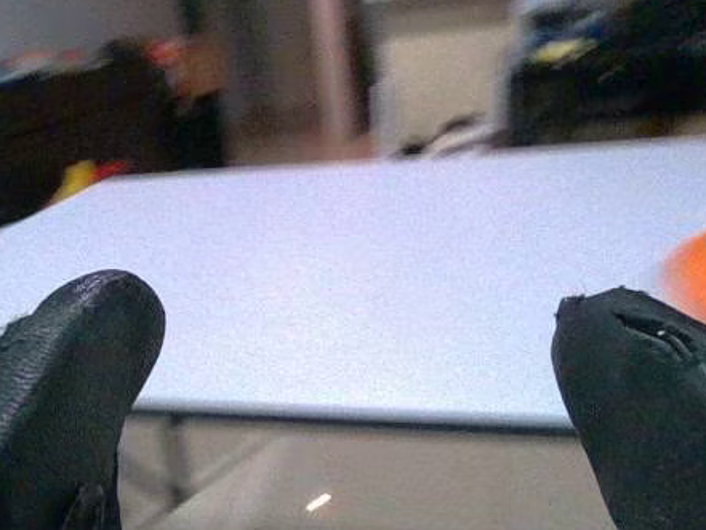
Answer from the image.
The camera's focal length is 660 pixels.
The range from the camera to the surface at column 562, row 356 is 0.102 metres.
The distance from the camera to the surface at column 104, row 301 is 0.083 metres.
From the look of it, the surface at column 657, row 367 is 0.079 metres from the camera.
Of the pair the surface at column 48, row 428 and the surface at column 612, row 421, the one farther out is the surface at column 612, row 421.
The surface at column 80, row 522 has a depth from the camera of 0.067 metres.
